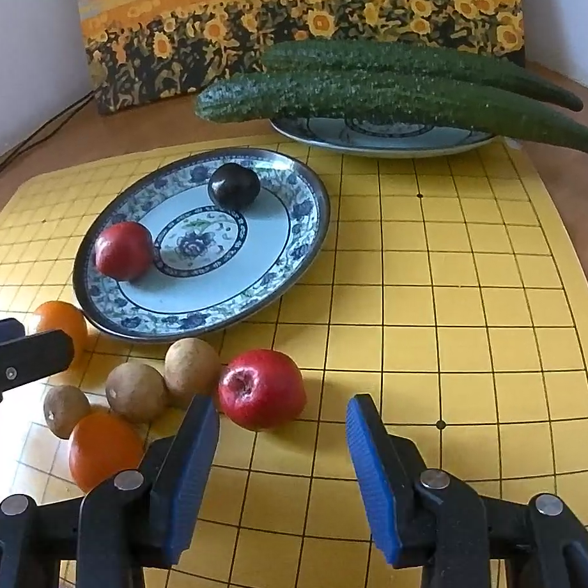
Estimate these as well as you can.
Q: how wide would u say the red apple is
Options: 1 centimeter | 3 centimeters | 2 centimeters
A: 3 centimeters
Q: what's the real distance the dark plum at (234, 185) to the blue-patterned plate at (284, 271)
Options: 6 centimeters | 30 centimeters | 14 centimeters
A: 6 centimeters
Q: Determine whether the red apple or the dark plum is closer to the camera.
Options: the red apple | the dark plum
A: the red apple
